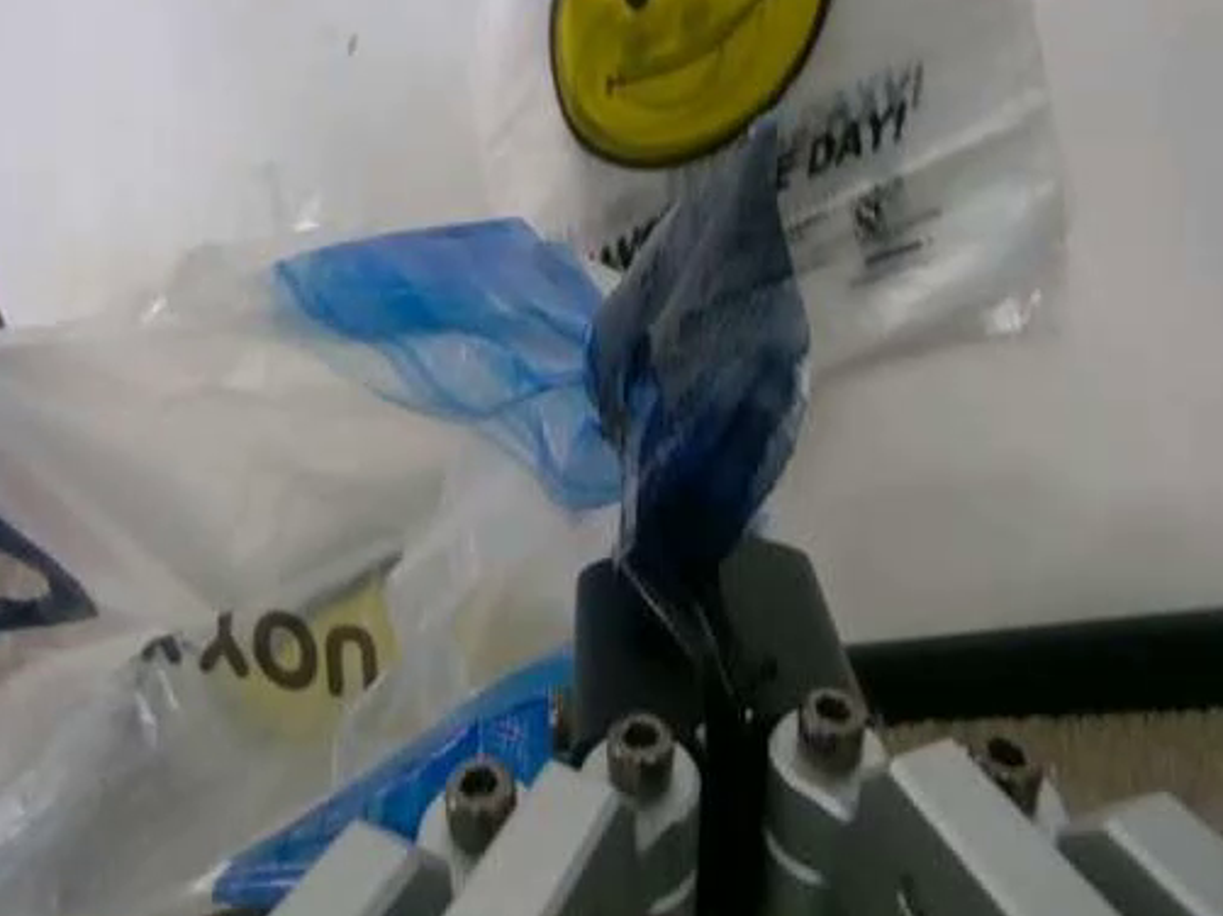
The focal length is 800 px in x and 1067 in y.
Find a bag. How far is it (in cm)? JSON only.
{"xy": [632, 57], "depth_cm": 44.2}
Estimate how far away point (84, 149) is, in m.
0.684
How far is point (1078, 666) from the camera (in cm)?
49.3
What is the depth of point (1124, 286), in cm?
41.5
